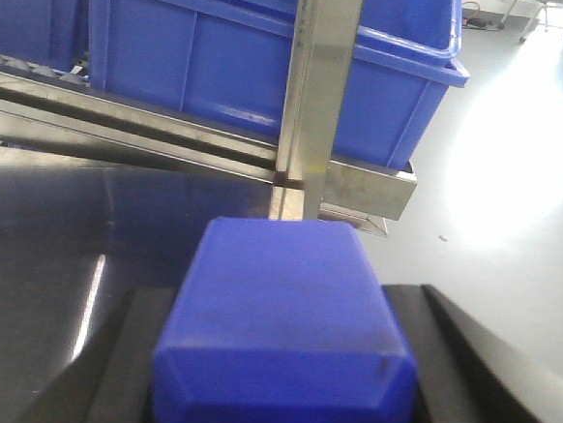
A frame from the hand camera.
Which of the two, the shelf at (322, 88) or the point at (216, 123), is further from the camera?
point at (216, 123)
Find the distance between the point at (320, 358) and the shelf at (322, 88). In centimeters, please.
46.4
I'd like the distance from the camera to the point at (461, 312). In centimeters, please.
11.4
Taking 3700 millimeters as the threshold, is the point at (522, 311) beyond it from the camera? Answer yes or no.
no
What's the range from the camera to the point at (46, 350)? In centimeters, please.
36.3
